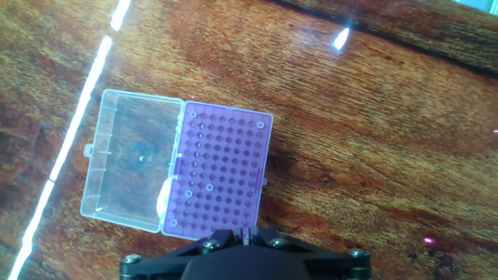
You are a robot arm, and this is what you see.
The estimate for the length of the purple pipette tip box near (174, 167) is 0.18 m.
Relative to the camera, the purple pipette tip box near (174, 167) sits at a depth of 0.32 m.
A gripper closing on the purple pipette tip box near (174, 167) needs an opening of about 0.12 m.
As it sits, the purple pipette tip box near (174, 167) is 0.05 m tall.
